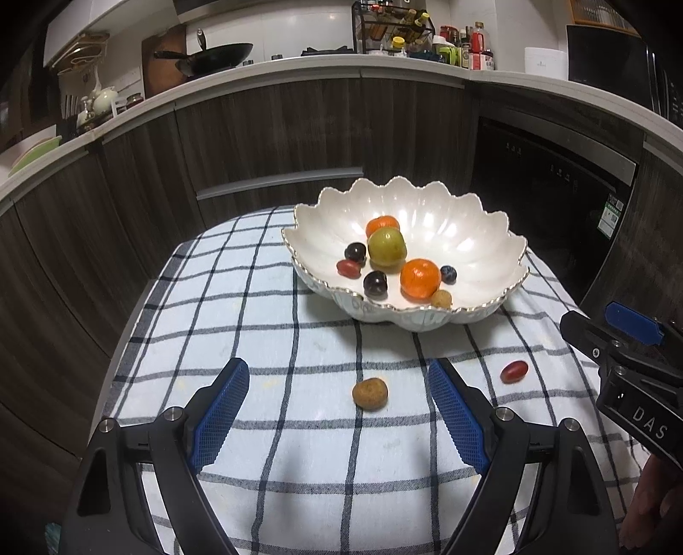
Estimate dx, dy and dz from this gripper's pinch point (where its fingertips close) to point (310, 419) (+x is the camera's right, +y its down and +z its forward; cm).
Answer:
(-2.2, 6.9, 6.2)

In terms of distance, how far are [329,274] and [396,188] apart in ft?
0.636

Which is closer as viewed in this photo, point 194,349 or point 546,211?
point 194,349

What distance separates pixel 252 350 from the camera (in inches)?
9.60

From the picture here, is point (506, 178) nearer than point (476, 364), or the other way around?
point (476, 364)

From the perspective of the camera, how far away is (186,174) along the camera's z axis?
2.381 feet

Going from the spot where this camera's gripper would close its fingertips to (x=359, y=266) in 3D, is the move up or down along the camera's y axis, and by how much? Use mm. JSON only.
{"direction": "up", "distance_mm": 64}

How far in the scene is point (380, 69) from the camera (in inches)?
22.63

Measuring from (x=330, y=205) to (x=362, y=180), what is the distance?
0.232 ft

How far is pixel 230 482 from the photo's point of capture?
0.483ft

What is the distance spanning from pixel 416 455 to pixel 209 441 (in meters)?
0.158

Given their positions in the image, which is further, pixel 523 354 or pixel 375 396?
pixel 523 354

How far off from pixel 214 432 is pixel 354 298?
14.3 centimetres

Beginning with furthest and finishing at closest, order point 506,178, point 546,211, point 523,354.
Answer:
point 506,178
point 546,211
point 523,354

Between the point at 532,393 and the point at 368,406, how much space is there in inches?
6.22

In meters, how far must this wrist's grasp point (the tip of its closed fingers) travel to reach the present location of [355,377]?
0.101

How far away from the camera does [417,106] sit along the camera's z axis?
66.6 cm

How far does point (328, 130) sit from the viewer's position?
708mm

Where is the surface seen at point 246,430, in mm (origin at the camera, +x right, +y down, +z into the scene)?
(-74, 115, 183)

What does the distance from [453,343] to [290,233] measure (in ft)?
0.692

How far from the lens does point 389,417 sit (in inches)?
7.46

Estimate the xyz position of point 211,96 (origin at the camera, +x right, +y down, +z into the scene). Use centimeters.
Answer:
(-38.3, -58.9, 56.5)

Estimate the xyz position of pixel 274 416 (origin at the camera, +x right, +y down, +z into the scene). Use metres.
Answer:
(-0.053, 0.104, 0.194)

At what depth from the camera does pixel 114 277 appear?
72.9 cm

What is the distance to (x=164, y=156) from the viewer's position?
2.162 feet

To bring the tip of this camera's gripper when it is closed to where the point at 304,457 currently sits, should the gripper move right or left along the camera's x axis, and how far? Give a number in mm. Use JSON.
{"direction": "left", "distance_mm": 25}

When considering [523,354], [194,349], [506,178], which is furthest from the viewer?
[506,178]
